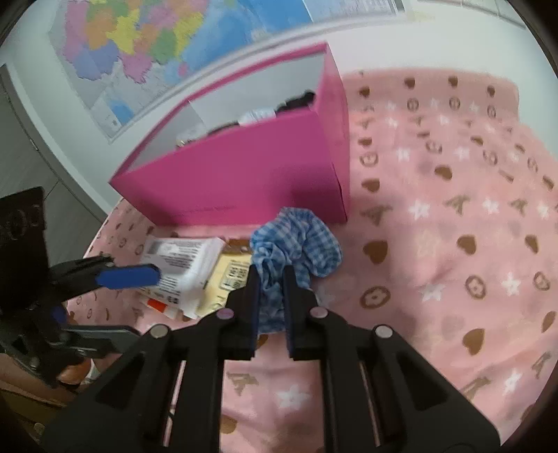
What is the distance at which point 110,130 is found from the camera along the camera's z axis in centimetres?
56.0

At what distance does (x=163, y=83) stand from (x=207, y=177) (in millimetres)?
398

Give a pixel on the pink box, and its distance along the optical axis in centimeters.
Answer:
(243, 175), 15.6 centimeters

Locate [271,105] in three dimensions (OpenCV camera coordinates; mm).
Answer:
(-1, -197, 339)

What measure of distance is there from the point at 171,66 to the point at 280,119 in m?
0.42

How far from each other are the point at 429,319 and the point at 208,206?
211 mm

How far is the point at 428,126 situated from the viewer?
19.8cm

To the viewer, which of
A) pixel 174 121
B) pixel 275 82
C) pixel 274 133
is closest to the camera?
pixel 274 133

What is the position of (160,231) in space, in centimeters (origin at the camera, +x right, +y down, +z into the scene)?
(-16.5, 1.9, 28.9)

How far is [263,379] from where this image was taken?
0.372 feet

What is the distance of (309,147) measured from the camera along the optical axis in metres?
0.12

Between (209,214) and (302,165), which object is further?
(209,214)

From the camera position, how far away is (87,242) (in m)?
1.04

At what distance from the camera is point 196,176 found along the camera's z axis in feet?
0.56

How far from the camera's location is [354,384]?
0.04 metres

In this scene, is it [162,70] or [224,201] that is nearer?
[224,201]

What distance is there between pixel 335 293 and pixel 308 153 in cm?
9.6

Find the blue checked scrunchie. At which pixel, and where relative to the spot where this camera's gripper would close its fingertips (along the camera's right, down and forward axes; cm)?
[296, 240], offset (1.5, -2.2, 0.6)

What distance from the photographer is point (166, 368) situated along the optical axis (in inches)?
2.13
